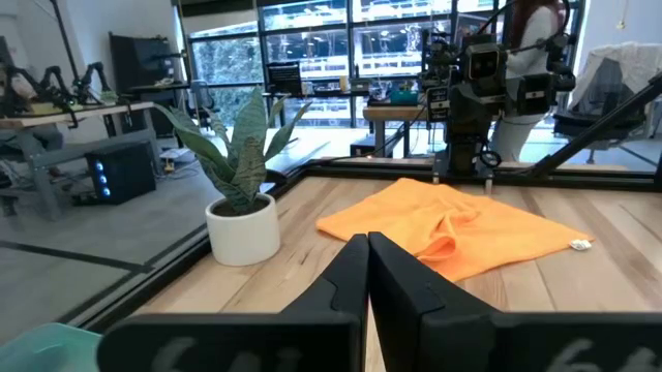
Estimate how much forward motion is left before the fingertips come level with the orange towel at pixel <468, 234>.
35.8 centimetres
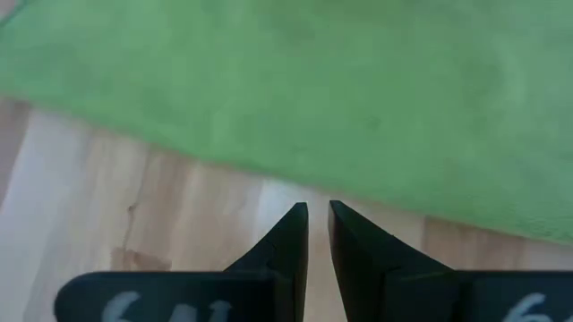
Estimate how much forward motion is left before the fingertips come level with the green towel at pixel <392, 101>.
7.5 centimetres
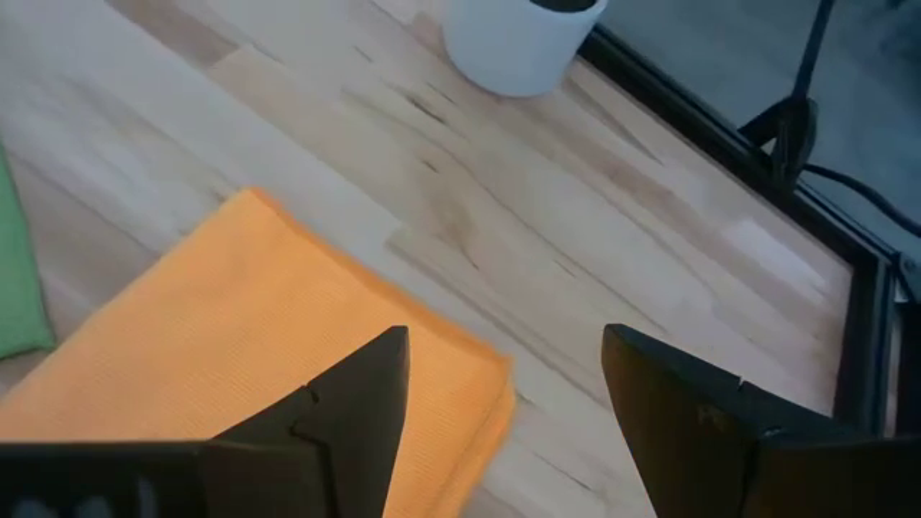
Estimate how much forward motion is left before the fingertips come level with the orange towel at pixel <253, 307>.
11.5 centimetres
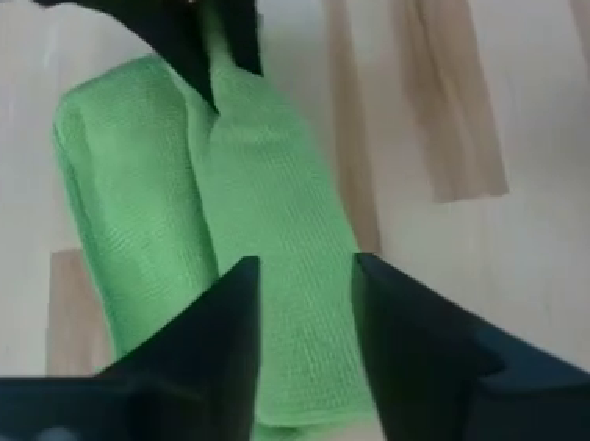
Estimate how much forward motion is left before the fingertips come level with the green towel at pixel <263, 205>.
6.9 centimetres
